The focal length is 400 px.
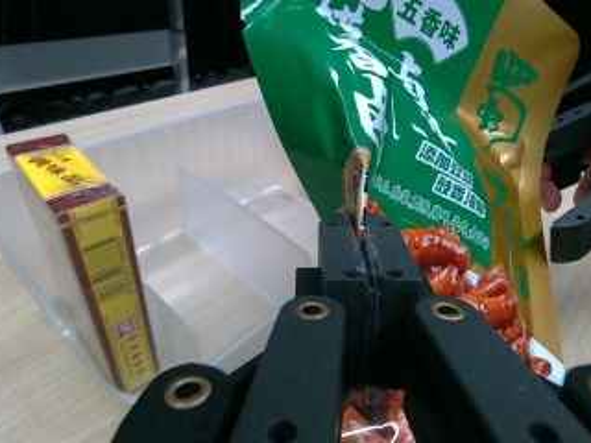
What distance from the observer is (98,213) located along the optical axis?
0.150 meters

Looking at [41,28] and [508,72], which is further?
[41,28]

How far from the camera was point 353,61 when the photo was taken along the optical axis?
12.4 cm

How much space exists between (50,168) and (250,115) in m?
0.189

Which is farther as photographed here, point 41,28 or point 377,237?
point 41,28

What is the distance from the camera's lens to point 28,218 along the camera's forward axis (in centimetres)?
23.4

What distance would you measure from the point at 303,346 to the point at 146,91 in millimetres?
2057

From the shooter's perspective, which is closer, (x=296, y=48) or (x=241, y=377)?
(x=241, y=377)

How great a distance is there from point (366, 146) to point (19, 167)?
0.140 m

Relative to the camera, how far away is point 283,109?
0.129 metres

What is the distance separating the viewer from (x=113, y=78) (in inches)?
69.73

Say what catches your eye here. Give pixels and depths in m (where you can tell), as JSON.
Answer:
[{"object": "clear divided plastic tray", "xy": [207, 185]}, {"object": "bag", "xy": [409, 120], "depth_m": 0.138}]

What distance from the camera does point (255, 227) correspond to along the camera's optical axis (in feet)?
0.830

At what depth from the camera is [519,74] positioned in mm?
154

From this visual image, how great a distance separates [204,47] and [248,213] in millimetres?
1921

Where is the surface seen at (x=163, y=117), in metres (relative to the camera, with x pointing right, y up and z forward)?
(-0.156, 0.124, 0.486)

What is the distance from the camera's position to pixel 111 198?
0.151m

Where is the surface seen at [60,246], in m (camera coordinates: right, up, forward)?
(-0.089, -0.009, 0.157)
